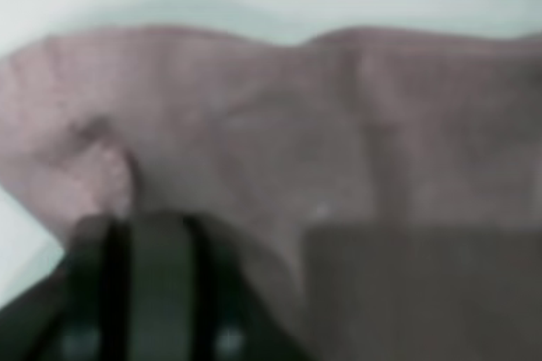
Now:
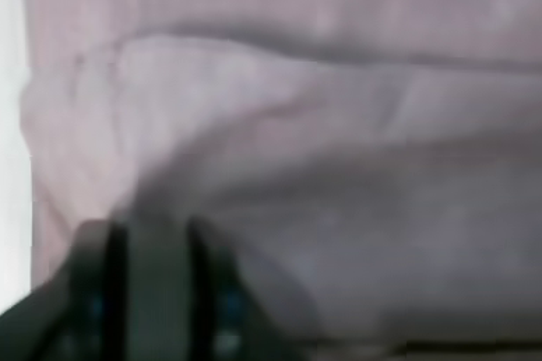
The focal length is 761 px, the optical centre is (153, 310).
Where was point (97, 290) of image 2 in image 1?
on the gripper
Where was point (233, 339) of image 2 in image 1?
on the gripper
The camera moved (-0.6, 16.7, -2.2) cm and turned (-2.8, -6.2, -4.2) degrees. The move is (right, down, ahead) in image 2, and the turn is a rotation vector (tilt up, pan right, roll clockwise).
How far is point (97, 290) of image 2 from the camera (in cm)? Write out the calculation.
Match in image 1: it moves with the camera, so can't triangulate
Depth ≈ 9.8 cm
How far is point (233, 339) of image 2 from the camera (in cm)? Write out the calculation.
Match in image 1: it moves with the camera, so can't triangulate
Depth ≈ 9.4 cm
